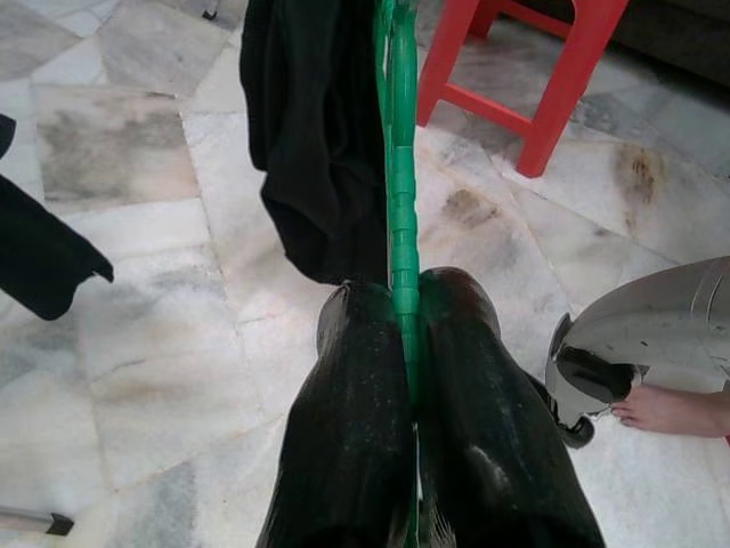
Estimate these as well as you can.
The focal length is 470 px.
How far do you reckon the point at x=497, y=142 is from the point at x=595, y=41, in inches? No need to be exact.
They're about 13 in apart.
Compute the depth of the point at x=573, y=215 in camera coordinates. Use inches. No need to be exact.
The camera is 41 in from the point at x=573, y=215.
Which one is farther, camera-wise: the point at x=595, y=41 or the point at x=497, y=142?
That's the point at x=497, y=142.
What's the z-distance of the point at x=651, y=144 from the camera, in inches? No need to be exact.
Maybe 45 in.
Checking: how far is the point at x=573, y=215 from the point at x=143, y=244, in inches? No need to be exact.
37 in
hey which is further back, the point at x=607, y=136 or the point at x=143, y=244
The point at x=607, y=136 is the more distant one.
